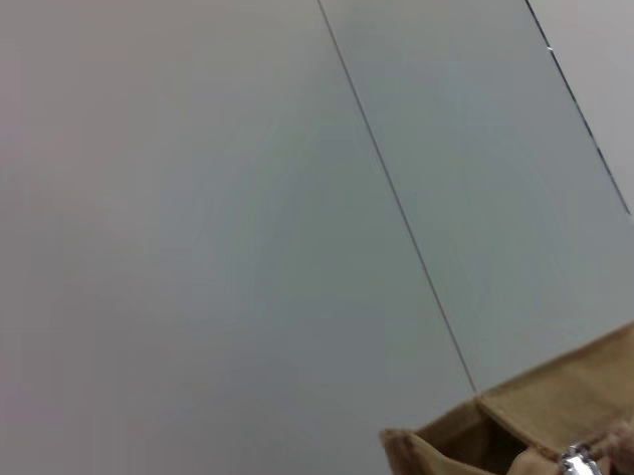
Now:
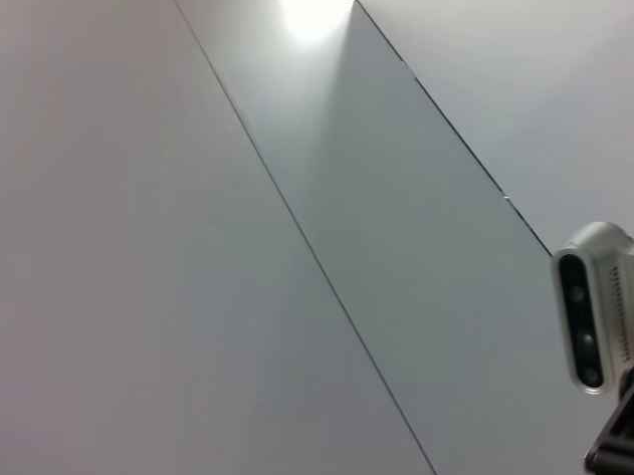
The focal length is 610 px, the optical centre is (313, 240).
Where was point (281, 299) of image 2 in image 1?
[334, 79]
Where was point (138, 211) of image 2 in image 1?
out of view
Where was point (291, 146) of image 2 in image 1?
out of view
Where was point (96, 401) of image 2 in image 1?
[148, 145]
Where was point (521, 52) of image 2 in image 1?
out of view
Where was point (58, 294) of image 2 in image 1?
[111, 32]
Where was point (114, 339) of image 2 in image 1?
[166, 88]
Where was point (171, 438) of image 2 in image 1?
[218, 192]
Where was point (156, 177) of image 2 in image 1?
out of view
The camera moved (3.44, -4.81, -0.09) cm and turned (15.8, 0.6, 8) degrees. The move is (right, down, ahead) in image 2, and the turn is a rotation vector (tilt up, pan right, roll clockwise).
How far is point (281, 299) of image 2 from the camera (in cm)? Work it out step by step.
Match in image 1: (334, 79)
Lens distortion: small
With the camera's turn undone = (334, 79) rotated by (-15.8, -0.6, -8) degrees = (317, 249)
Shift in y = 249 - 299 = -50 px
Pixels from centre = 249 - 240 = 9 px
Depth = (focal length · move down - pixels from centre · move ahead) / shift = (610 · (-4.81) - 9 · (-0.09)) / (-50) = (-2934.1 - (-0.81)) / (-50) = -2933.29 / (-50) = 58.7 cm
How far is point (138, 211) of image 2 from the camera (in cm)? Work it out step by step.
Match in image 1: out of view, so can't triangulate
Depth ≈ 58.8 cm
